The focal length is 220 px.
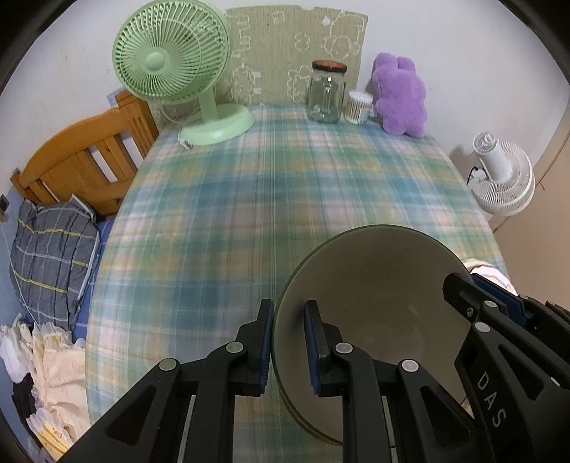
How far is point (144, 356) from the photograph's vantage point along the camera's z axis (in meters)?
0.200

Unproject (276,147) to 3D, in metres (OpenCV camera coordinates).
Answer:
(-0.020, -0.188, 0.376)

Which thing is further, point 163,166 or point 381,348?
point 163,166

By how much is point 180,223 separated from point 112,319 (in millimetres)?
176

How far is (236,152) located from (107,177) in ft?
2.065

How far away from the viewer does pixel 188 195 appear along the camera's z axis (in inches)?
12.55

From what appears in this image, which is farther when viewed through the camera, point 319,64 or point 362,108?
point 362,108

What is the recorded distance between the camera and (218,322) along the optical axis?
22.7cm

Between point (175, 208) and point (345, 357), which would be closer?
point (345, 357)

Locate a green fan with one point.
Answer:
(171,53)

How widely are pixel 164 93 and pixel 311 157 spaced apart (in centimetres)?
28.6

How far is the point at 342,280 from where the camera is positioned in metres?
0.134

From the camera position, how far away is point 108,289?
238 mm

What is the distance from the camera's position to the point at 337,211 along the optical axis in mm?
303

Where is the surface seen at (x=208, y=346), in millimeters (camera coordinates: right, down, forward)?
(-87, 107, 213)

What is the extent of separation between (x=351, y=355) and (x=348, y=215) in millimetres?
252

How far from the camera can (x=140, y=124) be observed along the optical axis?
42.5 cm

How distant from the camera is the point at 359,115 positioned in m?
0.407
